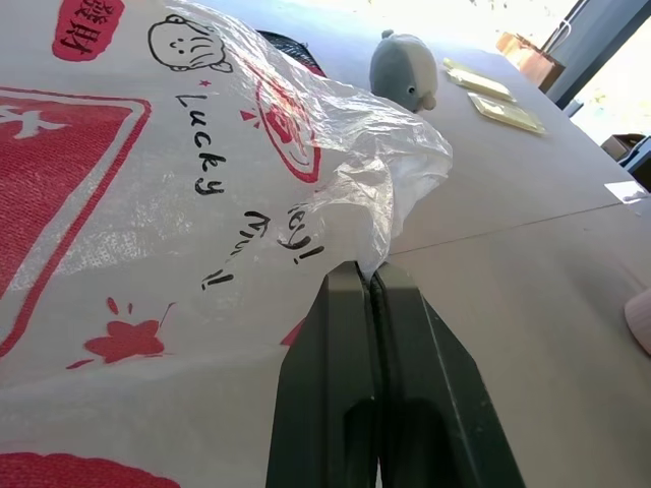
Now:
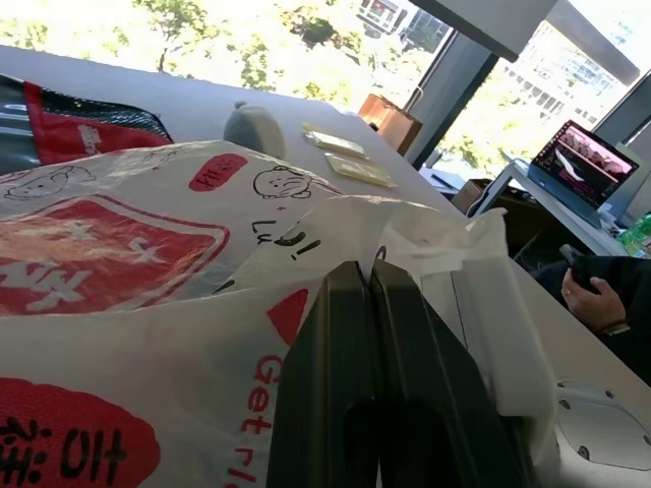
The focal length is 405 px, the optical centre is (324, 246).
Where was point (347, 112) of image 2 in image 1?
[490, 50]
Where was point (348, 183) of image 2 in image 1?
[491, 127]
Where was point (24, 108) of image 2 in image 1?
hidden
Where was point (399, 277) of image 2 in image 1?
on the gripper
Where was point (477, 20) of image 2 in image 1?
out of view
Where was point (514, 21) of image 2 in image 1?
out of view
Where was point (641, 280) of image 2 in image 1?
out of view
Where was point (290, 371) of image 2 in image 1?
on the gripper
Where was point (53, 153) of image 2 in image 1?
hidden
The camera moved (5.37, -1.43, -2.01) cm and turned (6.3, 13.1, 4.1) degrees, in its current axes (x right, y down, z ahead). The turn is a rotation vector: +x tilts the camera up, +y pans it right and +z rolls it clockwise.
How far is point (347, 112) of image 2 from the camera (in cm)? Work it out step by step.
Match in image 1: (490, 50)
Lens distortion: small
With the camera's turn undone = (490, 50) rotated by (-6.3, -13.1, -4.1) degrees = (374, 105)
Parallax in x = 374 − 347 = 27 px
Pixels from centre = 374 − 324 = 50 px
Depth = (focal length × move right − pixels from centre × move ahead) ÷ parallax = (405 × 5.37 − 50 × (-2.01)) ÷ 27 = (2174.85 − (-100.5)) ÷ 27 = 2275.35 ÷ 27 = 84.3 cm
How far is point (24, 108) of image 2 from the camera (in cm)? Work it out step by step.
Match in image 1: hidden, so can't triangulate
Depth by eye ≈ 34.4 cm
